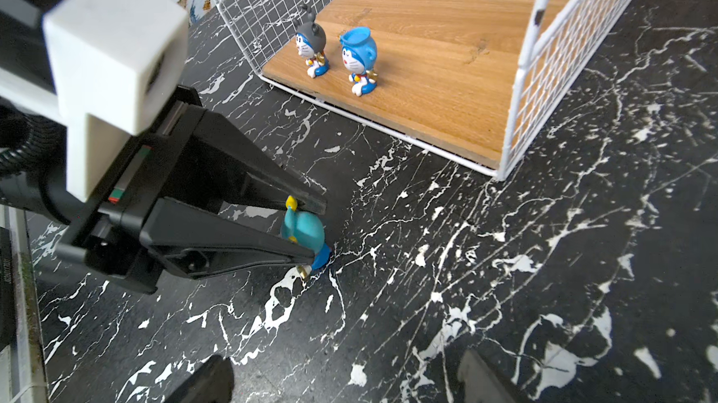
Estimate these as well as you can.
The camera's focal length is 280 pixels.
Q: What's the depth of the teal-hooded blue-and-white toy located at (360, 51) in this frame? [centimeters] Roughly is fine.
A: 22 cm
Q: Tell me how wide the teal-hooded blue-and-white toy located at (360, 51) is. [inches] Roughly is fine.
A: 1 in
